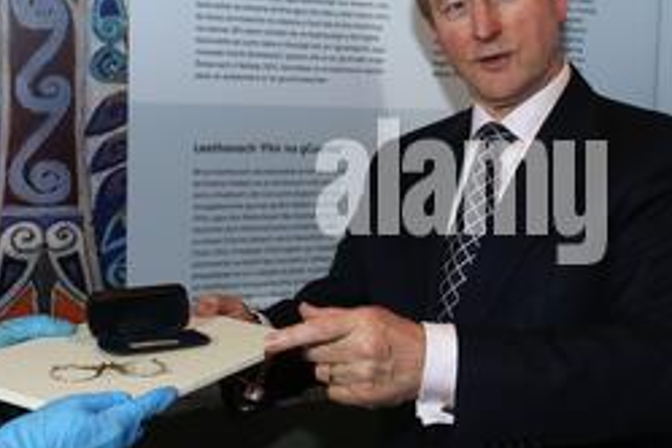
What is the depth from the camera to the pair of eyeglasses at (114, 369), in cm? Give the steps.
Edge pixels: (49, 374), (165, 367)
Actual span parallel to the image plane: about 14.0 cm
Span in the image = sqrt((165 - 49)^2 + (374 - 367)^2) = 116 px
Focal length: about 1010 px
Depth = focal length * actual span / span in the image = 1010 * 14.0 / 116 = 121.9 cm
